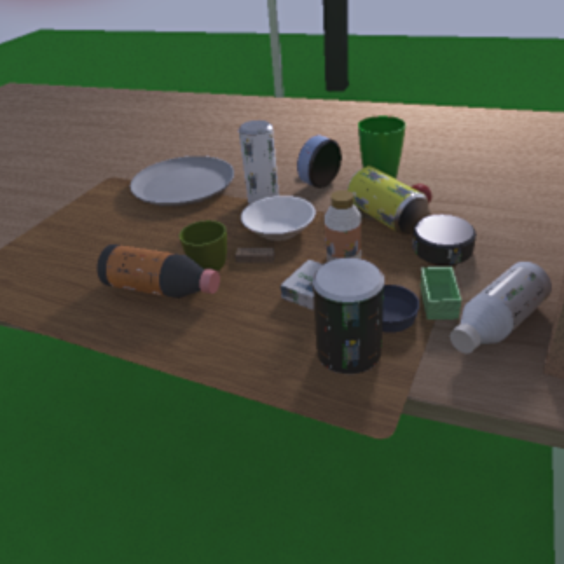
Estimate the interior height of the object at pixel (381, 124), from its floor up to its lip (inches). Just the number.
4.1
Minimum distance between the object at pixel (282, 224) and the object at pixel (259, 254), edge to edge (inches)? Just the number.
0.8
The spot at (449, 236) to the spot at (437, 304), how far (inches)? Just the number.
5.3
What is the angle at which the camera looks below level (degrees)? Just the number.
37
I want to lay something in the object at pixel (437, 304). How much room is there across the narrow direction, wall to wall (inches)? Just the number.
1.4
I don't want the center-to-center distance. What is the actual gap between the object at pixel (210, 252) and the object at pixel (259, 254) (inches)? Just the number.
0.5
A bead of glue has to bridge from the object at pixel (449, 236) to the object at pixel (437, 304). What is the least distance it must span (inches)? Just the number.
1.6
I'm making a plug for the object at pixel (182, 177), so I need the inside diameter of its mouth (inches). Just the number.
7.1
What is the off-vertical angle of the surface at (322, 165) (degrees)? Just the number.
1
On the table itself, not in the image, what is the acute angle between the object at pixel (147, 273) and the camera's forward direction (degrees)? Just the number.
66
